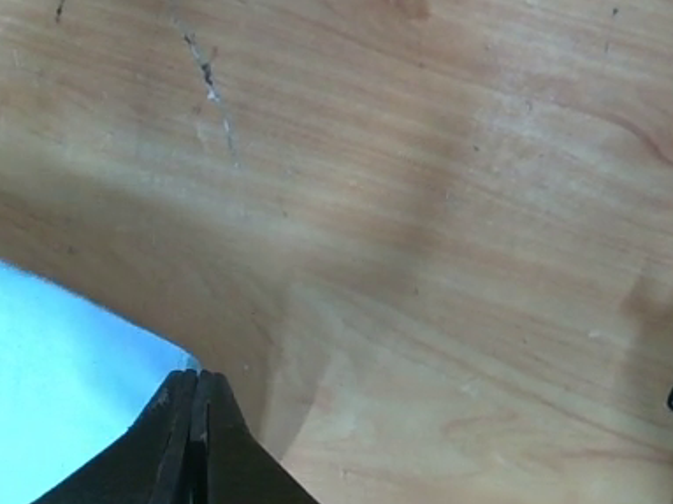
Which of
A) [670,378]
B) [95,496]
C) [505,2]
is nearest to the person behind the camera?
[95,496]

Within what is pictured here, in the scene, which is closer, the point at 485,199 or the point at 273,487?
the point at 273,487

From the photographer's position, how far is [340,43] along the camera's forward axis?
0.503 feet

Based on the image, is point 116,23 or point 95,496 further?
point 116,23

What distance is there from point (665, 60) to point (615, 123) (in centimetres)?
1.3

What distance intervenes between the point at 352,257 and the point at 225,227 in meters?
0.029

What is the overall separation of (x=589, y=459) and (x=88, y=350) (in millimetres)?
120

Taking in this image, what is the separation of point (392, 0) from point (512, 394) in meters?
0.089

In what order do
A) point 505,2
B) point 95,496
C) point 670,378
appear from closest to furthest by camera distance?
point 95,496 < point 505,2 < point 670,378

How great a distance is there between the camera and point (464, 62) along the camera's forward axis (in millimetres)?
152

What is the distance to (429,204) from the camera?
162mm

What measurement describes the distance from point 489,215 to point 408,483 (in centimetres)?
7.1

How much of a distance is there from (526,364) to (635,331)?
2.3 centimetres

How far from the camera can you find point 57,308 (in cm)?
17.8

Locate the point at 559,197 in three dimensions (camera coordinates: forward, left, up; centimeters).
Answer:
(15.9, -4.4, 1.1)

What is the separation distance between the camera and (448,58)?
0.500 ft

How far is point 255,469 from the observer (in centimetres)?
9.1

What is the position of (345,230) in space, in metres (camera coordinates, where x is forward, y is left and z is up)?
(0.166, -0.001, 0.004)

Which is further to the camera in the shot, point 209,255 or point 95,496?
point 209,255

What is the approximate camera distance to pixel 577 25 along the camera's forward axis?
0.148 metres

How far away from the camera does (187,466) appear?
9.4 cm

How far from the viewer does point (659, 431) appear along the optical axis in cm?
17.5

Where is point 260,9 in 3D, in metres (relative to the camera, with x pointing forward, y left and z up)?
(0.152, 0.016, 0.048)
